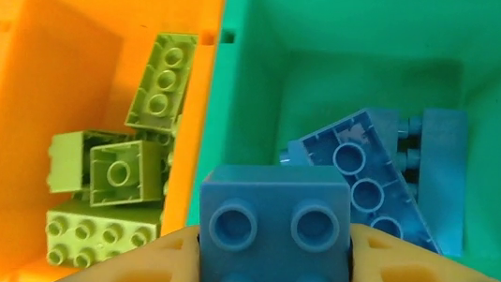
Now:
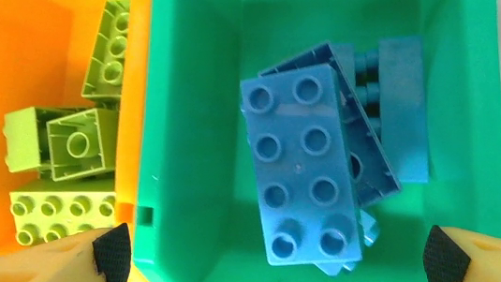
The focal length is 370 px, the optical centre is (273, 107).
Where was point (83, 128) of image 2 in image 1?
[123, 156]
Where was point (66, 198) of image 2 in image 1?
[100, 223]
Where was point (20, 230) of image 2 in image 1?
[51, 249]
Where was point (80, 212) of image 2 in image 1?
[112, 239]
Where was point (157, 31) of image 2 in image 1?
[219, 84]
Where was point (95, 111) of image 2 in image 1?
[139, 142]
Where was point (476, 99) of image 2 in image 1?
out of view
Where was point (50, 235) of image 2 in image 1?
[79, 258]
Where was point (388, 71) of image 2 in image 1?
[431, 141]
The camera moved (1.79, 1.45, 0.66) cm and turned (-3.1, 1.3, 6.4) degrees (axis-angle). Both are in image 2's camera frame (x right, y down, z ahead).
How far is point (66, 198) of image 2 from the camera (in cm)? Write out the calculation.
Match in image 1: (100, 223)
Lens distortion: small
Without the rotation = (100, 223) rotated by (3.1, -1.3, -6.4) degrees = (106, 221)
Parallax in x = 106 - 66 = 40 px
Pixels from centre = 106 - 273 = -167 px
Depth = (focal length * move right - pixels from centre * move ahead) / parallax = (370 * 1.79 - (-167) * 0.66) / 40 = (662.3 - (-110.22)) / 40 = 772.52 / 40 = 19.3 cm
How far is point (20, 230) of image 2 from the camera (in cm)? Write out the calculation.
Match in image 1: (51, 249)
Lens distortion: small
Without the rotation = (51, 249) rotated by (3.1, -1.3, -6.4) degrees = (60, 252)
Parallax in x = 60 - 20 = 40 px
Pixels from centre = 60 - 273 = -213 px
Depth = (focal length * move right - pixels from centre * move ahead) / parallax = (370 * 1.79 - (-213) * 0.66) / 40 = (662.3 - (-140.58)) / 40 = 802.88 / 40 = 20.1 cm
